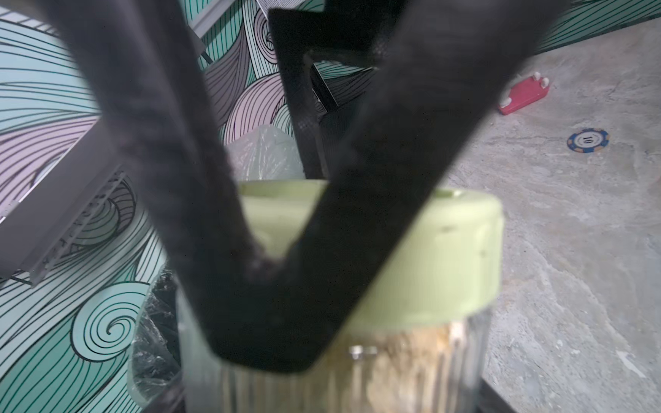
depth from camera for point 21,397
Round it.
Its depth is about 37 centimetres.
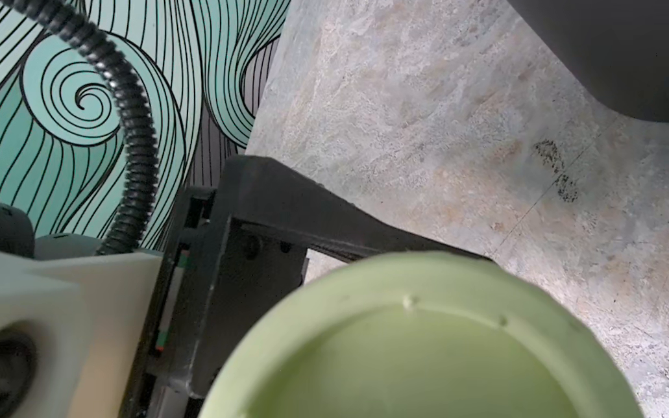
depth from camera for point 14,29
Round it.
Its depth is about 59 centimetres.
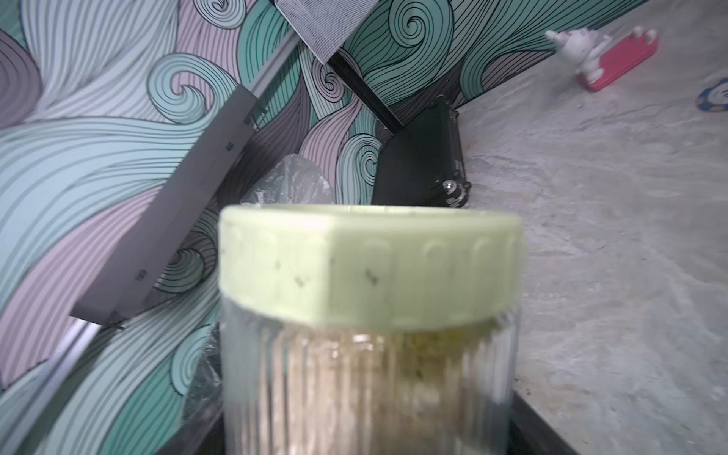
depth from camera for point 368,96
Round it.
Its depth is about 77 centimetres.
